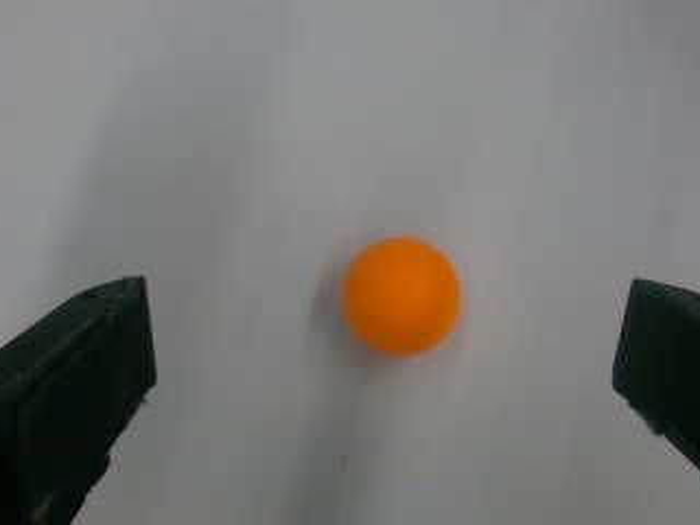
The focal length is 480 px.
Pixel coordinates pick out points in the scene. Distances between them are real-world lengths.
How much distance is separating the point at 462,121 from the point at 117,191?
151 mm

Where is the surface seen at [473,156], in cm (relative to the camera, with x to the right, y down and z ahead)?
(5.1, -4.4, 19.8)

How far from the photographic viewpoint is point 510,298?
18.9 centimetres

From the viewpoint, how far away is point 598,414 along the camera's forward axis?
18.0 centimetres

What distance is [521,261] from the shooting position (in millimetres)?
191

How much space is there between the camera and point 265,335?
190mm

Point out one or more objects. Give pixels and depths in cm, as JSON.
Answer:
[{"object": "orange ball", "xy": [401, 296], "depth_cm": 15.1}]

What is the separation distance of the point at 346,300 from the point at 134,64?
0.494 ft

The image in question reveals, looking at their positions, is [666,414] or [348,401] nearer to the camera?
[666,414]

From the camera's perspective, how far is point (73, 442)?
63 mm

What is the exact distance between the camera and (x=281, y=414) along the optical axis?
0.606 feet

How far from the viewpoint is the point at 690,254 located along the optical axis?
18.8cm

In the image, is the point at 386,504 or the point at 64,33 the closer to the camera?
the point at 386,504

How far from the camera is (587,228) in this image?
0.19m

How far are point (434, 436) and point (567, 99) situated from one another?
149mm

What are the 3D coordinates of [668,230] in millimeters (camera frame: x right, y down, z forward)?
(127, -13, 190)

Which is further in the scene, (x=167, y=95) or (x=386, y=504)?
(x=167, y=95)

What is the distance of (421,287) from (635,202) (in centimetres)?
10.7
